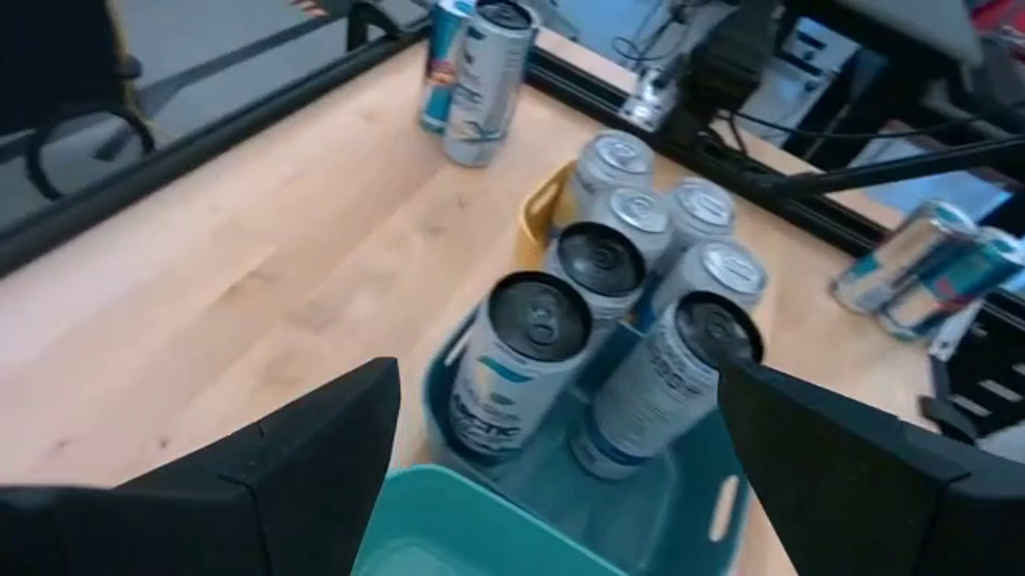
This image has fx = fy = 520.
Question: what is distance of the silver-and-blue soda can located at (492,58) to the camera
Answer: That's 464 millimetres.

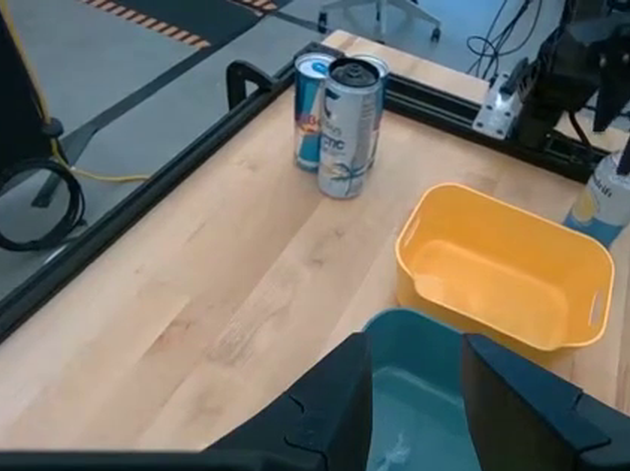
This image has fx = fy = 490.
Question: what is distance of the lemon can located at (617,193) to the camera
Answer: That's 536 millimetres.

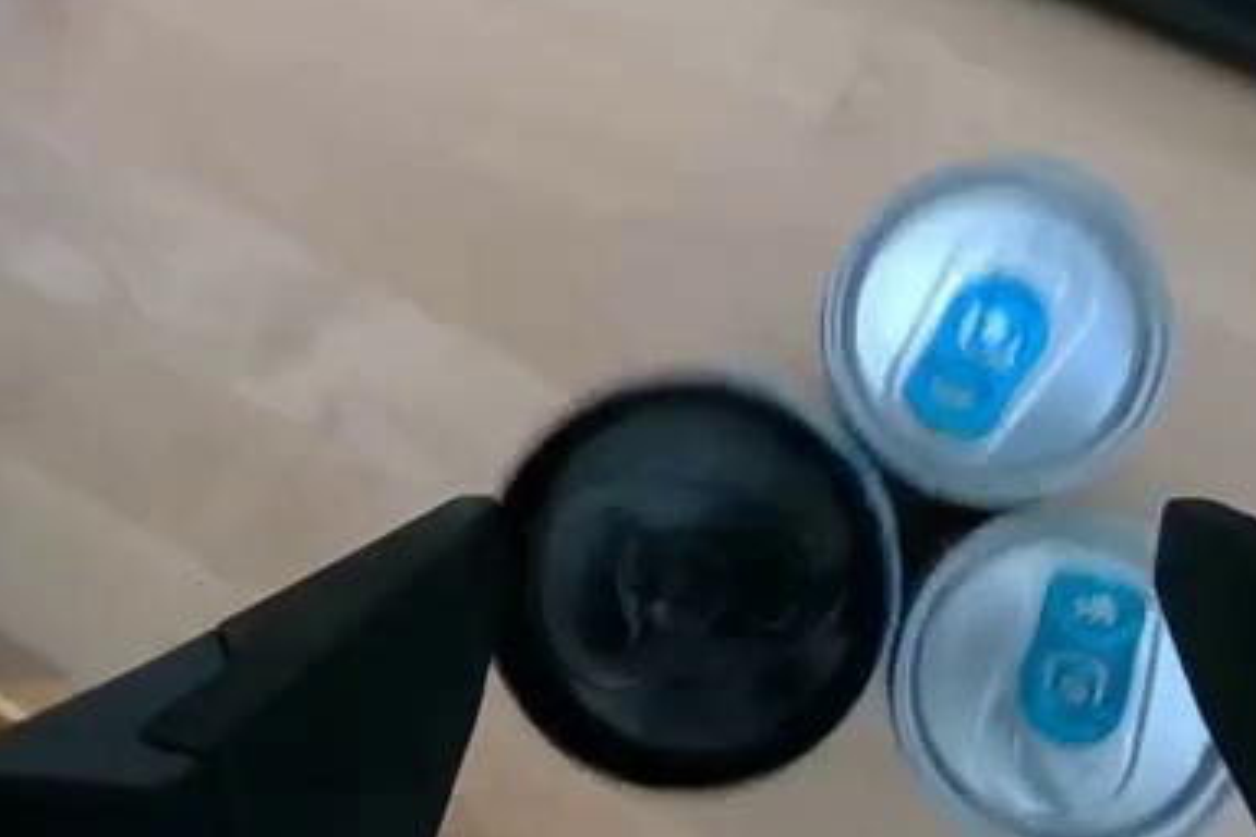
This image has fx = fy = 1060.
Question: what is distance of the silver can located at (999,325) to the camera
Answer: That's 156 millimetres.

